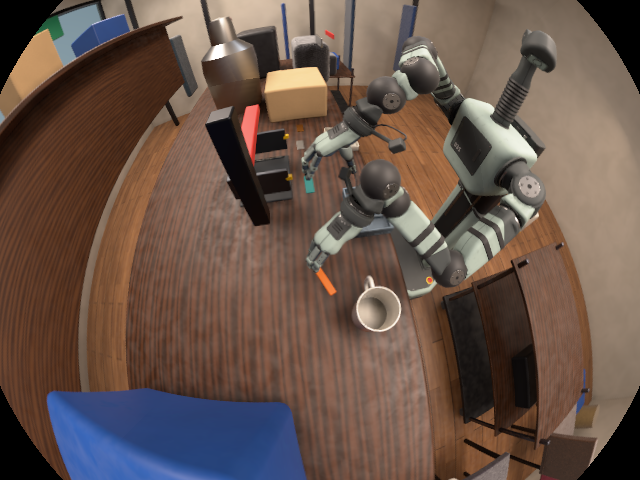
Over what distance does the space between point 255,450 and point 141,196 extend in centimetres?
283.0

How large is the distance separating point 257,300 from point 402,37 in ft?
11.319

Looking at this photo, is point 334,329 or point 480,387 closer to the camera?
point 334,329

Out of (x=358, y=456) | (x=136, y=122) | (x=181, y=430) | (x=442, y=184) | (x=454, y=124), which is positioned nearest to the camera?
(x=181, y=430)

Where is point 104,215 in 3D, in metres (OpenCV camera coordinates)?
(-2.791, -0.317, 1.713)

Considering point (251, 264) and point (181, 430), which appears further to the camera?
point (251, 264)

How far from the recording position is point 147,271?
1.868 ft

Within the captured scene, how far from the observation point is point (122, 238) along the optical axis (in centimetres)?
164.3

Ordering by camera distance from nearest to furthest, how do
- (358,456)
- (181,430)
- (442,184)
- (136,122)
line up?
(181,430)
(358,456)
(136,122)
(442,184)

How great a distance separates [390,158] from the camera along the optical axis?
2.017m

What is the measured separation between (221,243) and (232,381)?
40.9cm

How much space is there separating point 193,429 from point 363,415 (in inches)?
15.45

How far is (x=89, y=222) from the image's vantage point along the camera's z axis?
23.74 inches

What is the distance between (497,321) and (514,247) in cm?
128.4

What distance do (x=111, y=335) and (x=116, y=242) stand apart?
104.5 centimetres

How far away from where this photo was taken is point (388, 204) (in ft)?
1.168

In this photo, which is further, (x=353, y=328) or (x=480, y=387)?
(x=480, y=387)

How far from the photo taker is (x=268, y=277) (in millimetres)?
566

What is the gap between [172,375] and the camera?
0.424 m

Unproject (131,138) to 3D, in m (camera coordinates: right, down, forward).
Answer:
(-1.253, -0.675, 0.894)

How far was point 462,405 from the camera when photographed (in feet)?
2.936

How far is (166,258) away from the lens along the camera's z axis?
0.592m

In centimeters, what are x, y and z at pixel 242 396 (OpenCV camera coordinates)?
(-20.0, 40.3, 41.7)
